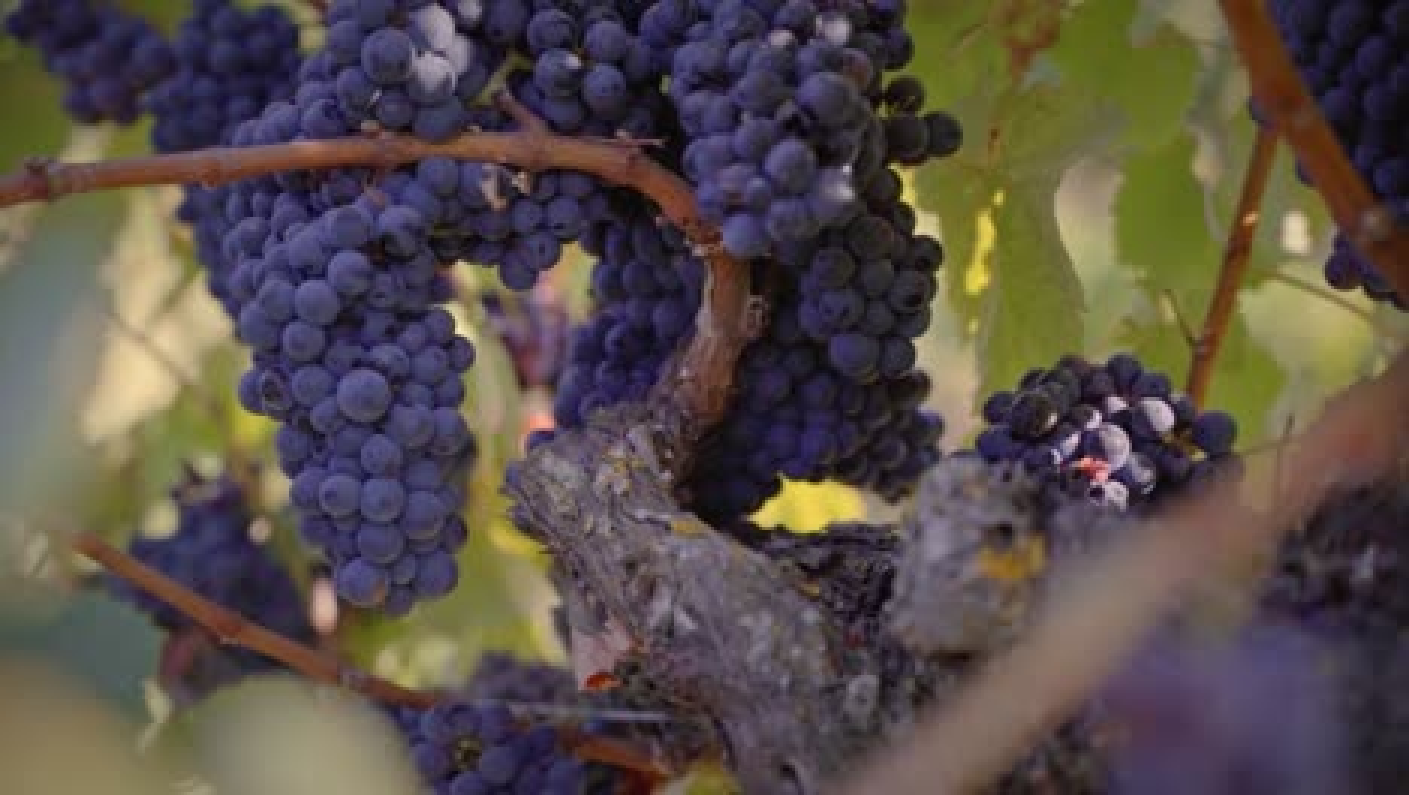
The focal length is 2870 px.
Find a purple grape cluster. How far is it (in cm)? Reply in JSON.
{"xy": [359, 389], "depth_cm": 80.4}
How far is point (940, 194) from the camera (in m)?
0.996
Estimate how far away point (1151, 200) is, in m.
1.101
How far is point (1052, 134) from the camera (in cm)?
97.6
